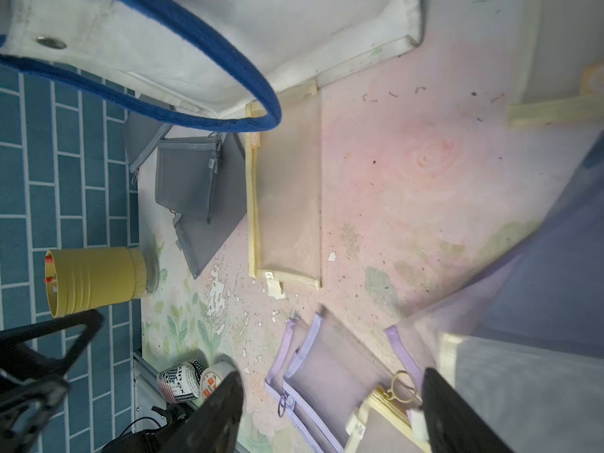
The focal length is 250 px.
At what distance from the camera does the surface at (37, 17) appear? 164 mm
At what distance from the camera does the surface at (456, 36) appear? 204 mm
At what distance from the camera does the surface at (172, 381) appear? 470 mm
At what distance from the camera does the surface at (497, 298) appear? 158 mm
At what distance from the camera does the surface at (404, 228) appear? 234 mm
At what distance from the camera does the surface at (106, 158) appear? 650 mm
